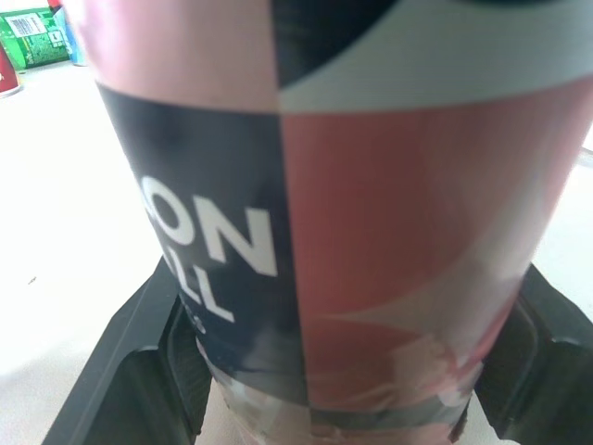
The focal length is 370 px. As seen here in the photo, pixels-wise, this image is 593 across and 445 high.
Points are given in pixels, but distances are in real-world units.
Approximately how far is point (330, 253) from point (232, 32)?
2.8 centimetres

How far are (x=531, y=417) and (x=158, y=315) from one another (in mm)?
66

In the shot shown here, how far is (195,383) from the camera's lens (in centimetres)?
6.8

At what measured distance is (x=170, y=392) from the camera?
6.2cm

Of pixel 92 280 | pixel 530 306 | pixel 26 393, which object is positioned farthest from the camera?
pixel 92 280

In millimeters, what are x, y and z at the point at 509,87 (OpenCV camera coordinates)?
(23, -14, 40)

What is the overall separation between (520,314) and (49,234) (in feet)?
0.598

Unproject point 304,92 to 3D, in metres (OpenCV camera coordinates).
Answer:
(0.001, -0.014, 0.039)

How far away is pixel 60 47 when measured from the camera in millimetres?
480

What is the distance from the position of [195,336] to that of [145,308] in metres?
0.010

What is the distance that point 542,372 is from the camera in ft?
0.195

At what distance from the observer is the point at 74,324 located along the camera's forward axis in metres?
0.121

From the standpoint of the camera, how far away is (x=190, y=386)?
65 mm

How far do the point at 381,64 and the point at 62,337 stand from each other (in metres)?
0.127

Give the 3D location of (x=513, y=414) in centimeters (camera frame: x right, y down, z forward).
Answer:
(3.8, 3.4, 6.4)

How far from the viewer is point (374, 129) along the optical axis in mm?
40

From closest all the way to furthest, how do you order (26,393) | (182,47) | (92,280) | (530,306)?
(182,47)
(530,306)
(26,393)
(92,280)

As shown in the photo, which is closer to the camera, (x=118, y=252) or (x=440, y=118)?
(x=440, y=118)

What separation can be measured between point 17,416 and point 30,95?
0.397m

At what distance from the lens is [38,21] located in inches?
18.07

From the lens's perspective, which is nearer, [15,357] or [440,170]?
[440,170]

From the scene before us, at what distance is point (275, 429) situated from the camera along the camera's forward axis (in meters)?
0.064

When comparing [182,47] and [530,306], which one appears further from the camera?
[530,306]
